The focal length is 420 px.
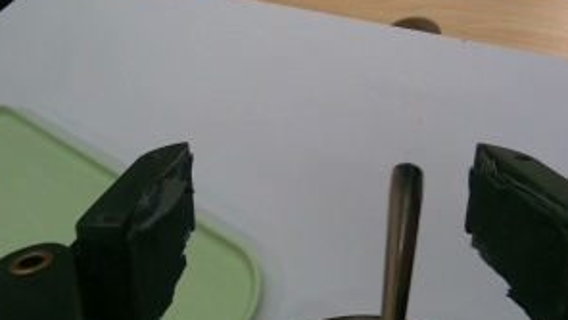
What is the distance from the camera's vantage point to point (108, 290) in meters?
0.070

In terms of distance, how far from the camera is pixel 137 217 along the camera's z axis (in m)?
0.072

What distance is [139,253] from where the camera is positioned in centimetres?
7.0

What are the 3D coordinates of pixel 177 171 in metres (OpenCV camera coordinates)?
(-0.023, 0.002, 0.091)

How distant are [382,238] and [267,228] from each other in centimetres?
7.6

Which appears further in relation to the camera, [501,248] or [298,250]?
[298,250]

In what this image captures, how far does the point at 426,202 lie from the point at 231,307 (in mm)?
137

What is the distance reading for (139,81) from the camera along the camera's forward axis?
0.407 metres

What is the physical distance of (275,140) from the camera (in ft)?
1.054

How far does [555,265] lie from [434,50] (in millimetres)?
287

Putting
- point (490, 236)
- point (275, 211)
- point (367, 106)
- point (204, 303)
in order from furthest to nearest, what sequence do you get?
point (367, 106) → point (275, 211) → point (204, 303) → point (490, 236)

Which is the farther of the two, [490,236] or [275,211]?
[275,211]

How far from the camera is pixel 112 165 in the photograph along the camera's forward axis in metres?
0.340

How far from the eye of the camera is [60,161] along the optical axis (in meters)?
0.369

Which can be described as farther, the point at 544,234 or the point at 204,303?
the point at 204,303

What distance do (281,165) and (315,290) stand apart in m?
0.095

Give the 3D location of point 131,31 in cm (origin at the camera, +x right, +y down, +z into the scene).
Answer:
(-16.8, -14.2, 46.0)

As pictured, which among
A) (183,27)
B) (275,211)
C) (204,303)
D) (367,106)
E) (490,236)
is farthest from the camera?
(183,27)

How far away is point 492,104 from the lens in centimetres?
28.6

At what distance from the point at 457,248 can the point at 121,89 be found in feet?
1.082

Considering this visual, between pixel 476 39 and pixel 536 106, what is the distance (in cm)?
9.9

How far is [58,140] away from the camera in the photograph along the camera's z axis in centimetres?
37.6

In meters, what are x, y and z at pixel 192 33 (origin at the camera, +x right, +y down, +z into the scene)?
(-0.093, -0.130, 0.426)
